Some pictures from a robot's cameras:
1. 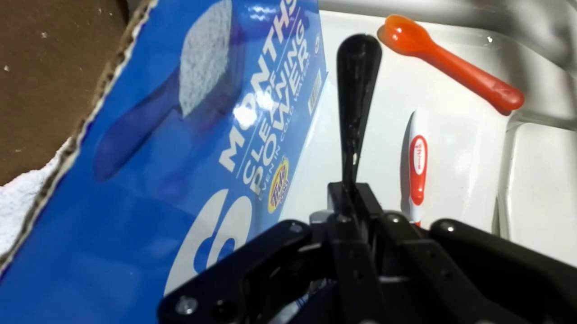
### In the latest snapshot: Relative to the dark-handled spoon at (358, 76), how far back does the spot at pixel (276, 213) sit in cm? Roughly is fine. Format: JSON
{"value_cm": 15}

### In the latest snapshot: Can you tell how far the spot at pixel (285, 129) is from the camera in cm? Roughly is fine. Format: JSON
{"value_cm": 26}

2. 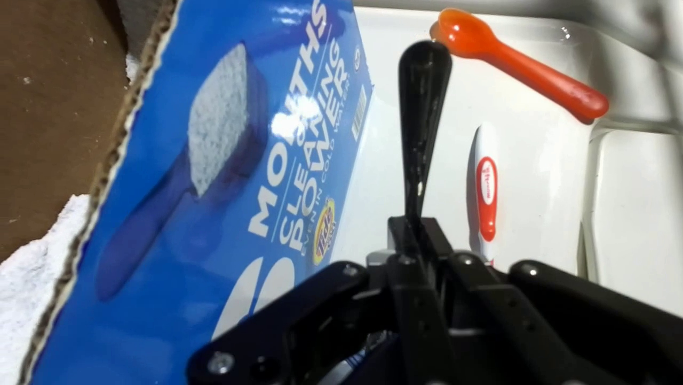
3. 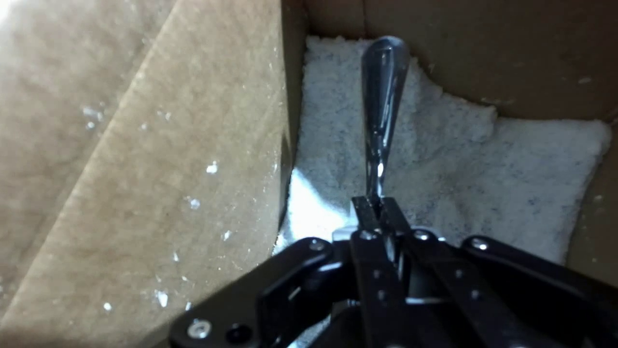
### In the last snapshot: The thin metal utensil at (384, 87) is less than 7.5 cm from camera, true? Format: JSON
{"value": false}

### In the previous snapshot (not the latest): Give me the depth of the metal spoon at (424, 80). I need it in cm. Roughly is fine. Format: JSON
{"value_cm": 15}

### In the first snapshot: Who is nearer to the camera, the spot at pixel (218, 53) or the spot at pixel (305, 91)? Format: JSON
{"value": "spot at pixel (218, 53)"}

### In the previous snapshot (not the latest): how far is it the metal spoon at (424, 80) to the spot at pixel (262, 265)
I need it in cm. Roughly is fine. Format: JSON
{"value_cm": 11}

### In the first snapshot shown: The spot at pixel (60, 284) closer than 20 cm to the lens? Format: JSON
{"value": true}

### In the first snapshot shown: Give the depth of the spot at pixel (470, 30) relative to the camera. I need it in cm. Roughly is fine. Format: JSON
{"value_cm": 36}

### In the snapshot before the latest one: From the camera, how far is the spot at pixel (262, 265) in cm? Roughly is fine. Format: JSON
{"value_cm": 19}

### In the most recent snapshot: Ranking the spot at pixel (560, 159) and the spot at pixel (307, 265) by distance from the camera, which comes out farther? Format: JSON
{"value": "spot at pixel (560, 159)"}

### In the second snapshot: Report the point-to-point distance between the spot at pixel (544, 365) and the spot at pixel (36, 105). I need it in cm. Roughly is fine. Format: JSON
{"value_cm": 28}

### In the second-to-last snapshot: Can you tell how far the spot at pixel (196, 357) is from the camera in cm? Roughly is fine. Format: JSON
{"value_cm": 9}

